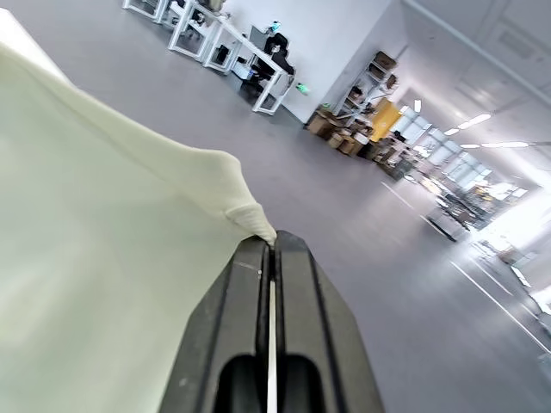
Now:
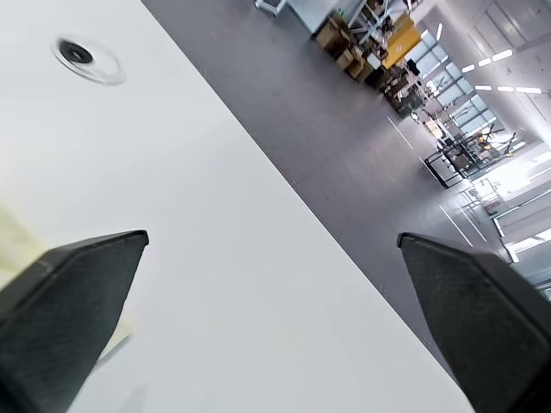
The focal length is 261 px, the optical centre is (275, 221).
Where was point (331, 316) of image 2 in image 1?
out of view
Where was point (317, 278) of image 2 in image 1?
out of view
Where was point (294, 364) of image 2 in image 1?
out of view
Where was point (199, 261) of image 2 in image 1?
out of view
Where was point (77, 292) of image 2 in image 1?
on the gripper
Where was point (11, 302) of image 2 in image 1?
on the gripper
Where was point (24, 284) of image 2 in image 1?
on the gripper
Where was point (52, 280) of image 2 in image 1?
on the gripper
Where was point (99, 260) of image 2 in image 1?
on the gripper
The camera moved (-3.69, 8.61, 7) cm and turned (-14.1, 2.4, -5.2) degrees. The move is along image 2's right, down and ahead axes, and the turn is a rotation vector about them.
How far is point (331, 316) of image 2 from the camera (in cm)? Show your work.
Match in image 1: out of view, so can't triangulate
Estimated depth ≈ 26.7 cm
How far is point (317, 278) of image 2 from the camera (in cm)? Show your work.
Match in image 1: out of view, so can't triangulate
Estimated depth ≈ 28.4 cm
